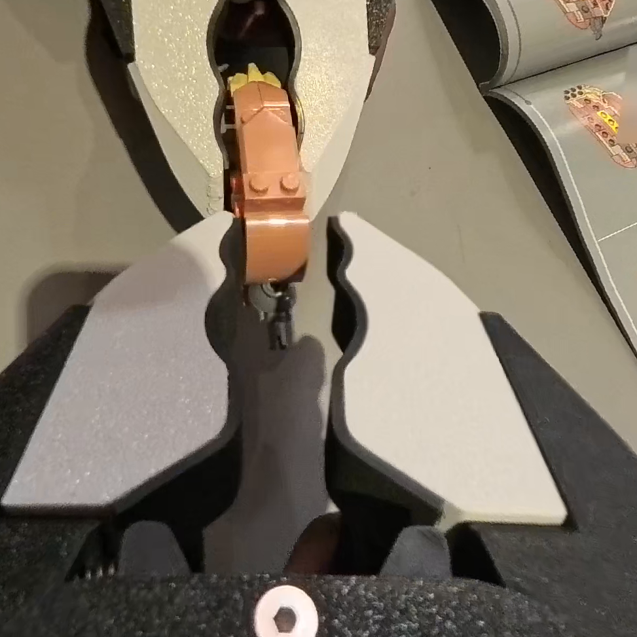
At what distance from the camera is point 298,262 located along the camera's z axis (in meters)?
0.139

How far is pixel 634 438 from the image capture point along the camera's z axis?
251 millimetres

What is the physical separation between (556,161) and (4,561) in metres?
0.261

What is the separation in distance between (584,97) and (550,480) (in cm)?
25.4

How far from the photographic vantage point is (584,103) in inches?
10.26

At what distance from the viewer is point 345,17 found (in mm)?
146

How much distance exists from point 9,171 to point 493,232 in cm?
21.6

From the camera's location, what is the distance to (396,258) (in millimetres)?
110

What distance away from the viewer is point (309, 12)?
0.474 ft

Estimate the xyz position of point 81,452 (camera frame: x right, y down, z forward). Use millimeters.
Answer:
(-31, 17, 70)

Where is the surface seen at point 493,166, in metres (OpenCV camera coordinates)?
(0.087, -0.079, 0.261)

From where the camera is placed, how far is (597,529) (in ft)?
0.224

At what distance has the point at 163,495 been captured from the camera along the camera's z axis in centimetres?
6.9

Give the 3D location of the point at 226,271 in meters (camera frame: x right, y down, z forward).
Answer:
(-0.019, -0.011, 0.105)

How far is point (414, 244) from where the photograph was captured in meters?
0.241
